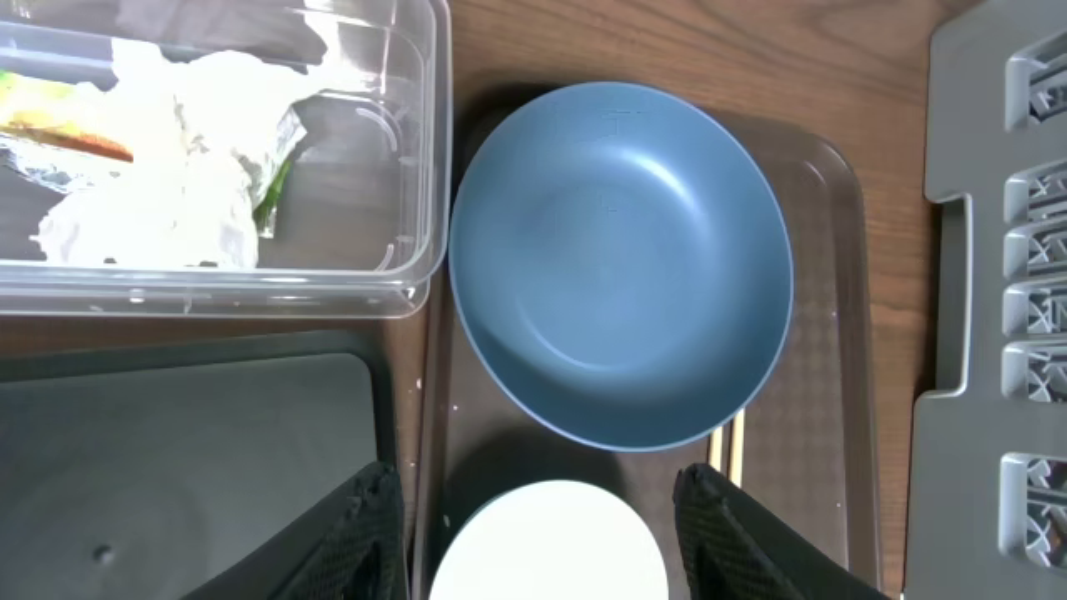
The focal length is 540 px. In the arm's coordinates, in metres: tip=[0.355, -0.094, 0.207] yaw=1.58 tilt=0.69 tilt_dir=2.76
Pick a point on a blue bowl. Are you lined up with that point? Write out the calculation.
Blue bowl: pixel (621, 259)
Spot straight below the gripper: (420, 424)
Gap right in the picture: about 0.118 m
Gap up in the picture: about 0.101 m
Picture right, in the arm's axes = (cos(yaw), sin(yaw)) = (cos(1.58), sin(1.58)) = (-0.009, 1.000)
Picture up, in the arm's axes = (-sin(yaw), cos(yaw)) = (-1.000, -0.009)
Move = gap right * picture right + gap up * picture up = 0.118 * (-0.009, 1.000) + 0.101 * (-1.000, -0.009) = (-0.102, 0.117) m
Target = tip + move = (0.355, -0.094) + (-0.102, 0.117) = (0.253, 0.023) m
Distance to move = sqrt((-0.102)^2 + 0.117^2) = 0.155 m
Lined up (within 0.02 m)? 0.155 >= 0.02, so no
